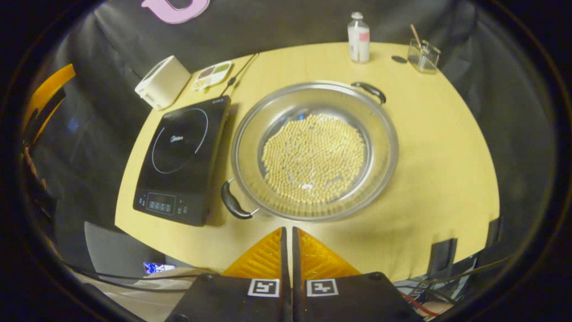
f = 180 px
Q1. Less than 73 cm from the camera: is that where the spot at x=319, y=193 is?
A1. Yes

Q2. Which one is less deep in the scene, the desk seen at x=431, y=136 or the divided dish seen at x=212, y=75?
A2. The desk is closest.

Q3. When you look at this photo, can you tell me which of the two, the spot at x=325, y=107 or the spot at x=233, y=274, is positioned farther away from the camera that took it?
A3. The farther one is the spot at x=325, y=107.

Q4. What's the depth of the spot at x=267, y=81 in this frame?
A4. About 49.2 cm from the camera.

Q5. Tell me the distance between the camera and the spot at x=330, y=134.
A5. Estimated at 34.8 cm.

